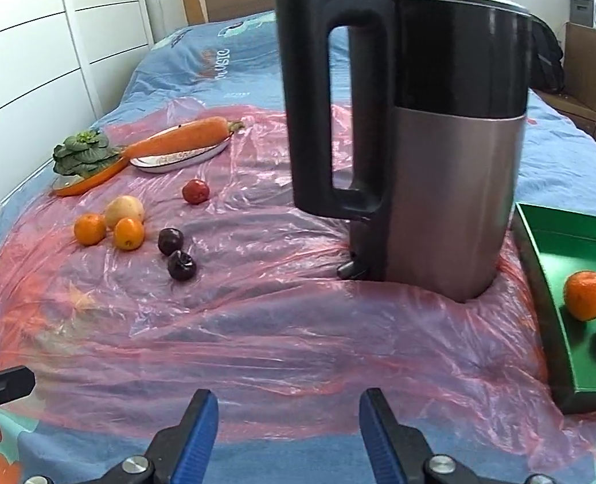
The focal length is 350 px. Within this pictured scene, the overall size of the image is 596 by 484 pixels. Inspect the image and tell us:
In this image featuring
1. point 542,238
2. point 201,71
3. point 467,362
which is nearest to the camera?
point 467,362

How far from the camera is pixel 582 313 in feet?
0.712

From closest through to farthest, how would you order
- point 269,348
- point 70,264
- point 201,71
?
point 269,348 → point 70,264 → point 201,71

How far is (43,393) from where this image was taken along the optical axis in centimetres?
23.2

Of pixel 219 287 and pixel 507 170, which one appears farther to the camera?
pixel 219 287

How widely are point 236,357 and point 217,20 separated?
6.320ft

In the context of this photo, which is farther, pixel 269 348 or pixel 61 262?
pixel 61 262

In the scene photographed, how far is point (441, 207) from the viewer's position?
22.9 cm

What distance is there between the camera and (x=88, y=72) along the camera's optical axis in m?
1.261

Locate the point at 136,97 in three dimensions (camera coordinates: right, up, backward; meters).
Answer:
(-0.577, 0.557, -1.133)

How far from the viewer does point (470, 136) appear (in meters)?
0.194

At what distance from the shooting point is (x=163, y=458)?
0.235 feet

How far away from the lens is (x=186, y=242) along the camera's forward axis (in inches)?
14.59

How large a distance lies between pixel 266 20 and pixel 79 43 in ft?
2.694

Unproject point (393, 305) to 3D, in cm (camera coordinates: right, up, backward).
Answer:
(7.1, -4.6, -25.3)

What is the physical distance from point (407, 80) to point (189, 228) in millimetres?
281

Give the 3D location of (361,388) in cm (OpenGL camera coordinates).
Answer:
(4.2, -9.3, -21.1)

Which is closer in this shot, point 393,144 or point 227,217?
point 393,144

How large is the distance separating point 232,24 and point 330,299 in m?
1.442

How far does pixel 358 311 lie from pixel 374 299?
0.64 inches

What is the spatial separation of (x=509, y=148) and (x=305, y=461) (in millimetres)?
241

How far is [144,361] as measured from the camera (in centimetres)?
24.9

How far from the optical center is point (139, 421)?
0.207 m
